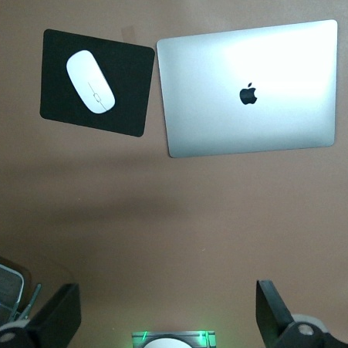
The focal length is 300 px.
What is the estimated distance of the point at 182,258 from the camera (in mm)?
636

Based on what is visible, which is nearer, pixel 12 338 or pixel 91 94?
pixel 12 338

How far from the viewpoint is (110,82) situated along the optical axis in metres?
0.556

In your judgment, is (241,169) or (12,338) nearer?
(12,338)

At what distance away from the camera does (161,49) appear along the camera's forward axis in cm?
52.5

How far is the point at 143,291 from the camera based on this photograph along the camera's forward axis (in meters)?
0.671

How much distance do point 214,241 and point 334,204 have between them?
248mm

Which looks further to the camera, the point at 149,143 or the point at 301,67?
the point at 149,143

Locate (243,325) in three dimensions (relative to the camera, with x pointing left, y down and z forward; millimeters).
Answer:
(-157, 341, 661)

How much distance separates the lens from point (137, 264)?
0.655 metres

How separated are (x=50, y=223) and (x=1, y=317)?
0.252 metres

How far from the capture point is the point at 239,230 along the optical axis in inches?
23.70

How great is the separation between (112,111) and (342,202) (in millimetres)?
475

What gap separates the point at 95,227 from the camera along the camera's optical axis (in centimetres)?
64.4

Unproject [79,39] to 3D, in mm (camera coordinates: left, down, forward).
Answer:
(169, -242, 544)

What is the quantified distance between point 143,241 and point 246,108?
0.342m

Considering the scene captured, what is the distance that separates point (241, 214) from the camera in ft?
1.943
